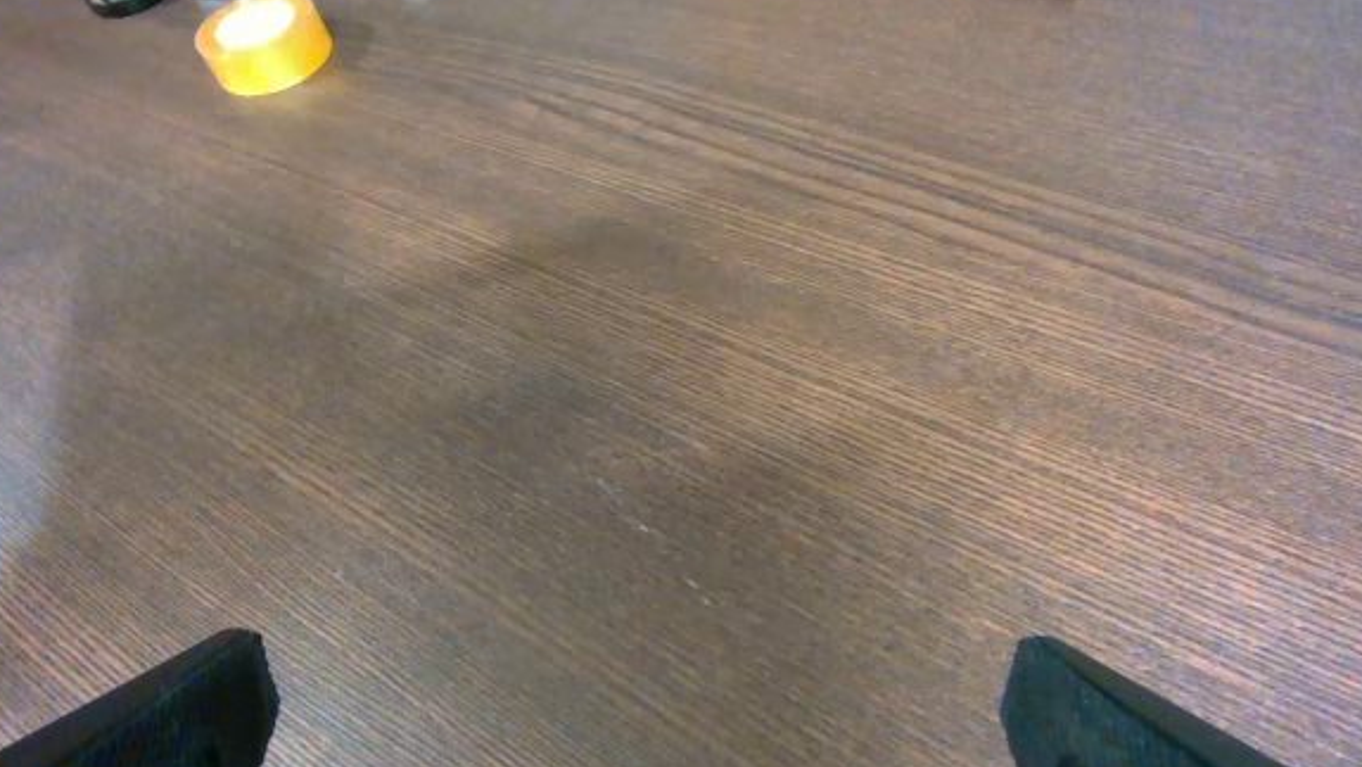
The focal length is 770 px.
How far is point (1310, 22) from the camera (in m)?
0.282
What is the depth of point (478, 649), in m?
0.197
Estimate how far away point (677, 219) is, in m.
0.270
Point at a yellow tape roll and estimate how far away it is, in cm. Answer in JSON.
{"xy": [259, 41], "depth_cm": 33.9}
